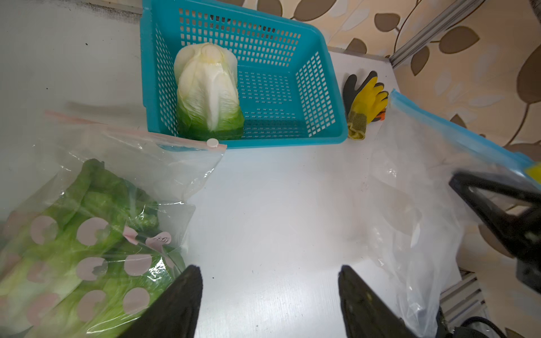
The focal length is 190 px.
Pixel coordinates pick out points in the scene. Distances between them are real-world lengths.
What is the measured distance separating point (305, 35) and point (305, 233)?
16.21 inches

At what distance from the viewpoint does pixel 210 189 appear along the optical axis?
35.9cm

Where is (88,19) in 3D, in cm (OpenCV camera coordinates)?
(-34.3, -26.6, 35.6)

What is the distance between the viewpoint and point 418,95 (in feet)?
2.261

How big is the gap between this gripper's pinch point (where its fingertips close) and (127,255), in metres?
0.198

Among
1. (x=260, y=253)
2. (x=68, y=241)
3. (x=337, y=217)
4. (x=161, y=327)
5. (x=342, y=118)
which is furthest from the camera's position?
(x=337, y=217)

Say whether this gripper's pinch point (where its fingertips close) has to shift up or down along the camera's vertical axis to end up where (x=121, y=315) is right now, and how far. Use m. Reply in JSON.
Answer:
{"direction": "down", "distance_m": 0.100}

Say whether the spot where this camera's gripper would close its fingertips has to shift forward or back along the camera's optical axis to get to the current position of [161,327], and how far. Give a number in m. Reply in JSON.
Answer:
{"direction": "back", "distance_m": 0.032}

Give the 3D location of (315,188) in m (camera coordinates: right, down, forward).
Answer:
(0.108, 0.044, 0.445)

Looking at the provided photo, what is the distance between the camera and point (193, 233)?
0.333 meters

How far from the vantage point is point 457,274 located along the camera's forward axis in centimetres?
55.0

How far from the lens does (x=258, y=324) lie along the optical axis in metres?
0.334

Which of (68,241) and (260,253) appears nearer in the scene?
(68,241)

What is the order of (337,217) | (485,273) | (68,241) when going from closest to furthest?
(68,241), (337,217), (485,273)

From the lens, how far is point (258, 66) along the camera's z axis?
464mm

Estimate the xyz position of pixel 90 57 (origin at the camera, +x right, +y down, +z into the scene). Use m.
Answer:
(-0.325, -0.189, 0.341)

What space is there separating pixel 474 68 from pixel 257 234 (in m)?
0.765

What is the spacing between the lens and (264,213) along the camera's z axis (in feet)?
1.270

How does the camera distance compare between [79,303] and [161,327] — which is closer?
[161,327]

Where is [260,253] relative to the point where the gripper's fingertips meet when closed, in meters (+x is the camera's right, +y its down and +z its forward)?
(-0.017, 0.104, 0.270)

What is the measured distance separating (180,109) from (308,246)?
34.5 centimetres

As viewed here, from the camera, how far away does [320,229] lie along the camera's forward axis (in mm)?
424

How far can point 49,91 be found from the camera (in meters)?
0.306

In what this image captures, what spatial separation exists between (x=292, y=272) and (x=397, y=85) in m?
0.700

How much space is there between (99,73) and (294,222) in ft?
1.490

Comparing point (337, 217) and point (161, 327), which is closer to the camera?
point (161, 327)

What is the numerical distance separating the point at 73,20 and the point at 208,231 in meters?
0.440
